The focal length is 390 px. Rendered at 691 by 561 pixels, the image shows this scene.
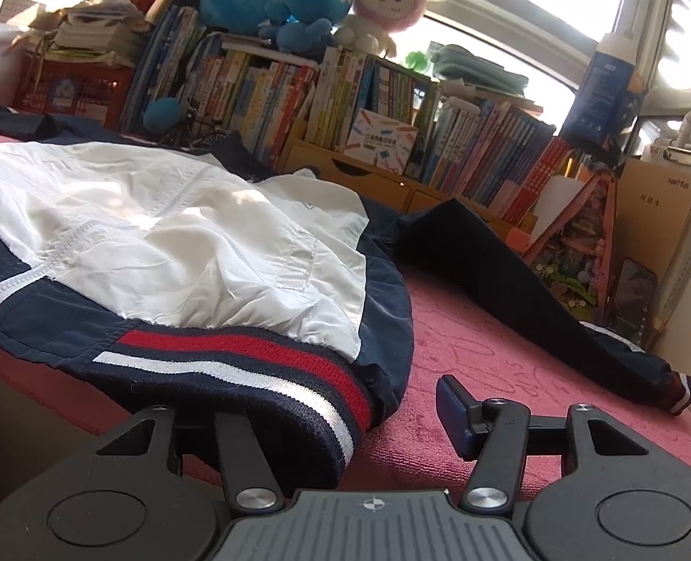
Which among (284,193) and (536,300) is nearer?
(536,300)

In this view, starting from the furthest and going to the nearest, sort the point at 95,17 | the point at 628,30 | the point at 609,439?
the point at 628,30 > the point at 95,17 > the point at 609,439

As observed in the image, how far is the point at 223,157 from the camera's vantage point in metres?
0.610

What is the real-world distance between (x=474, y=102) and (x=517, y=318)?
1.675 feet

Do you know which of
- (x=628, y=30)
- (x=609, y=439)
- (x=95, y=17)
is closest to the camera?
(x=609, y=439)

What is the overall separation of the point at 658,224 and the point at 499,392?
0.544m

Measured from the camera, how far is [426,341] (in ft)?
0.921

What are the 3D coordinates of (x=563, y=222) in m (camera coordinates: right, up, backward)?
(0.331, 0.092, -0.531)

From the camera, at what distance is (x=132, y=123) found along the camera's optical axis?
2.229 feet

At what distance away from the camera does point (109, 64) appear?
0.563 m

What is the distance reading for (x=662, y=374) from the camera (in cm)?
30.5

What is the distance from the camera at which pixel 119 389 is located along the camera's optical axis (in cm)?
10.1

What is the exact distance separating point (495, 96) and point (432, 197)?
0.846 feet

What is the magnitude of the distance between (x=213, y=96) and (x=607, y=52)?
32.36 inches

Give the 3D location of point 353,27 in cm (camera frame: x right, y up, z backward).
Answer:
(0.9, 53.5, -70.7)

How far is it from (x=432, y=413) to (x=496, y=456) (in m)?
0.132

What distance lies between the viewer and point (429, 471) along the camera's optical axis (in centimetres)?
15.6

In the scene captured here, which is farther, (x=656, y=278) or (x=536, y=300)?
(x=656, y=278)

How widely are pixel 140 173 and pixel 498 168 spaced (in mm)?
641

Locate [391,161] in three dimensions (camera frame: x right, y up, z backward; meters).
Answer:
(0.083, 0.219, -0.697)

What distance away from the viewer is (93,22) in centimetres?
56.5

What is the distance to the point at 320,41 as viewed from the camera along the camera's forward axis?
690 mm
